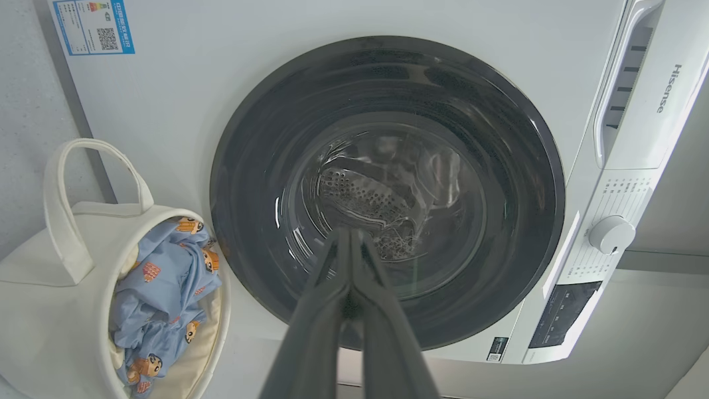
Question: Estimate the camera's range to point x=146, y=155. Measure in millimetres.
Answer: Approximately 511 millimetres

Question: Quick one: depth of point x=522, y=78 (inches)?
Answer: Approximately 14.8 inches

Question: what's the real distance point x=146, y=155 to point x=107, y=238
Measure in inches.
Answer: Approximately 6.9 inches

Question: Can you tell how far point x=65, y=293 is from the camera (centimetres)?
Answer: Approximately 34.1 centimetres

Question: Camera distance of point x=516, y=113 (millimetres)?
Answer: Approximately 372 millimetres

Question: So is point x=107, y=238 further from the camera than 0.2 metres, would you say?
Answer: Yes

